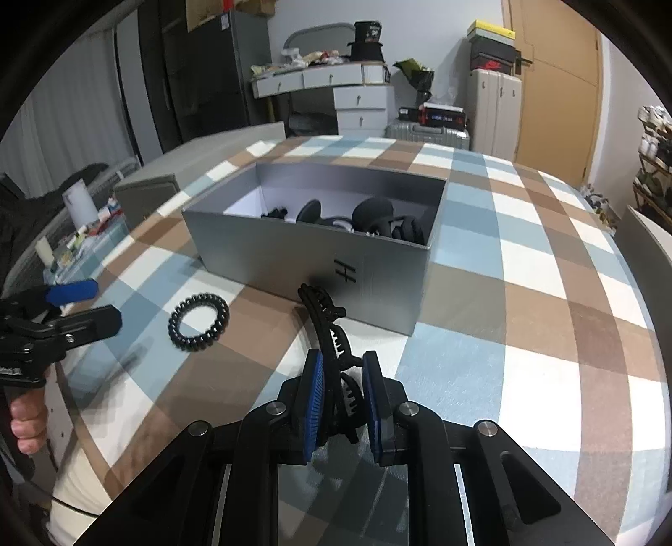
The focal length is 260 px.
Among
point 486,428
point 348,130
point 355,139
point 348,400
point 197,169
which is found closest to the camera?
point 486,428

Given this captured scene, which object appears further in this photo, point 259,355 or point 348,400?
point 259,355

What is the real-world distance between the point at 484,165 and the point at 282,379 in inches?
18.34

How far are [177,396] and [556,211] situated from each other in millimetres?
463

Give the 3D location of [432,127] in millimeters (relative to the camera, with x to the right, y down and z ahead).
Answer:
(473, -863, 1112)

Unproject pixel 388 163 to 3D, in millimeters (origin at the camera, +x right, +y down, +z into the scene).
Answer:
(71, -203, 372)

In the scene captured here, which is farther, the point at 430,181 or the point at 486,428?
the point at 430,181

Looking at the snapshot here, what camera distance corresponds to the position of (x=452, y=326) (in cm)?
15.3

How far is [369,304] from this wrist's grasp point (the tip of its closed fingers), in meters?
0.036

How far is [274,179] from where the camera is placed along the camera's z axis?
0.745 ft

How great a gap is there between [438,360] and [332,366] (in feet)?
0.206

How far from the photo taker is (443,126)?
1091mm

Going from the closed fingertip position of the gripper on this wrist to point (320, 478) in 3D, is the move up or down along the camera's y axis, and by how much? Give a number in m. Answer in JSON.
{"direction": "down", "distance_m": 0.050}

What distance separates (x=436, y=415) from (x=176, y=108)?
2.798 meters

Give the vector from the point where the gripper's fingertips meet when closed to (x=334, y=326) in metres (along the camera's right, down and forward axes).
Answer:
(-0.006, -0.018, 0.005)

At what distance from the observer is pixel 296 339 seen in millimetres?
155

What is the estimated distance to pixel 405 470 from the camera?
0.320ft

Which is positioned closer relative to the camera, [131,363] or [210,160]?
[131,363]

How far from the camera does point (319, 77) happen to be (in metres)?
1.212

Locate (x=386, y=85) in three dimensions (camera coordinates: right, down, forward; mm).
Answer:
(270, -1280, 1220)

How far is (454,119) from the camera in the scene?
3.403ft

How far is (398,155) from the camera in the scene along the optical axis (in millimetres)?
409

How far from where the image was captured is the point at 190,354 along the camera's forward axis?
0.151 m

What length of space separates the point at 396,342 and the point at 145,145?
3313 millimetres

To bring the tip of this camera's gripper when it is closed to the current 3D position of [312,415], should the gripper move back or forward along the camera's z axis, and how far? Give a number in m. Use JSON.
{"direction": "back", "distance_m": 0.050}

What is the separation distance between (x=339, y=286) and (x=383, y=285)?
2.7cm

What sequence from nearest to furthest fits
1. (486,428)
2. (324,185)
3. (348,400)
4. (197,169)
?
1. (486,428)
2. (348,400)
3. (324,185)
4. (197,169)
